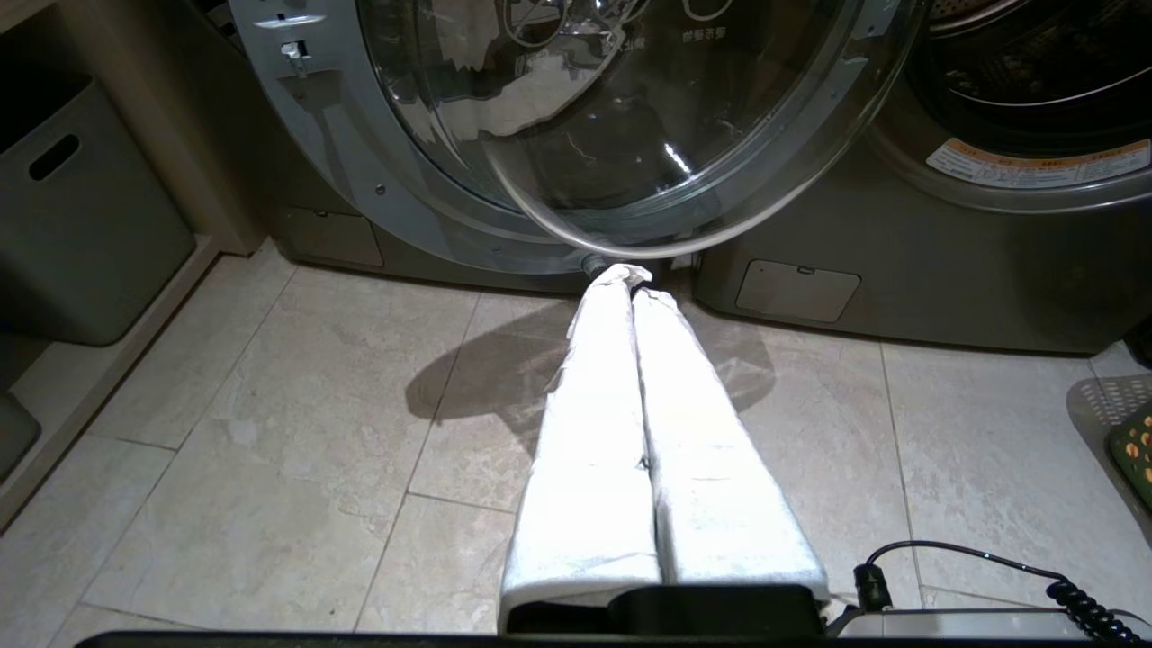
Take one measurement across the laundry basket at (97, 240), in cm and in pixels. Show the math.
Real size ≈ 37.8 cm
Edges: (97, 85), (97, 345)
Apparent size = 345 - 85 = 260 px
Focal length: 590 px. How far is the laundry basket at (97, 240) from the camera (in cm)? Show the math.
Distance = focal length × real size / apparent size = 590 × 37.8 / 260 = 85.8 cm
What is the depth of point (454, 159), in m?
0.476
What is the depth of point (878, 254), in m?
0.827
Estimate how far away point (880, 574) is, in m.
0.548
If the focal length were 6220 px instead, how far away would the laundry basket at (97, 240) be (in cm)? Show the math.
Distance = focal length × real size / apparent size = 6220 × 37.8 / 260 = 904.3 cm
